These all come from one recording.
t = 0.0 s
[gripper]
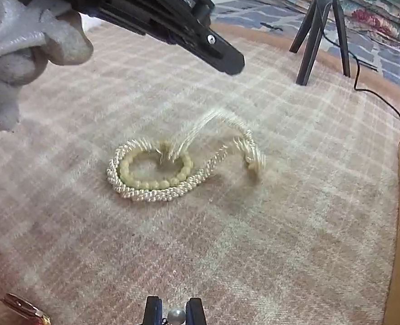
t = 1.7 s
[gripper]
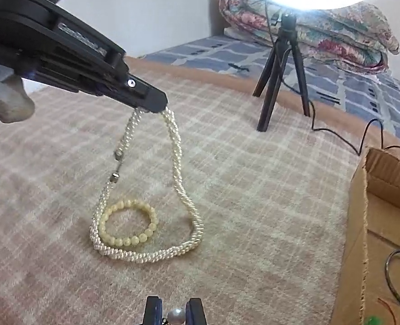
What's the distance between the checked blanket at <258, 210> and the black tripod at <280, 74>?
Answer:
25.0 cm.
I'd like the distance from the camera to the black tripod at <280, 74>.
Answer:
42.8 cm.
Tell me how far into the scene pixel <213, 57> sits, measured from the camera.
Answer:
85.5 cm.
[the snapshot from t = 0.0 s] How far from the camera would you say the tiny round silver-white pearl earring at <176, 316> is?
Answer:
10.4 cm.
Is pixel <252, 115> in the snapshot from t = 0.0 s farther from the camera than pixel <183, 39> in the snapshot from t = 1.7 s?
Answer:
Nope.
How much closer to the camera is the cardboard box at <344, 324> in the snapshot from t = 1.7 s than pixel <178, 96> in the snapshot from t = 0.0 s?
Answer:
17.1 cm.
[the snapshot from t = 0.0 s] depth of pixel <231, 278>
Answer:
16.3 cm.
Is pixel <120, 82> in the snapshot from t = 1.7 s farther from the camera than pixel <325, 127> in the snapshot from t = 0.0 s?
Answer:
Nope.
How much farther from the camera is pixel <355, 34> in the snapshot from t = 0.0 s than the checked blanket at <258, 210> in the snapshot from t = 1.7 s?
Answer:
56.0 cm.
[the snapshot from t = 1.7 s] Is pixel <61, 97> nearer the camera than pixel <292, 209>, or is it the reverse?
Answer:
Pixel <292, 209>.
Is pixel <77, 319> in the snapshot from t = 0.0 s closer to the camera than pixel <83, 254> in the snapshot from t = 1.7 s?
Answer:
Yep.
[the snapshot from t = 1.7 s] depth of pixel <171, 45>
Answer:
99.8 cm.
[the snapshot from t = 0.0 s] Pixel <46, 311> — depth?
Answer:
14.0 cm.
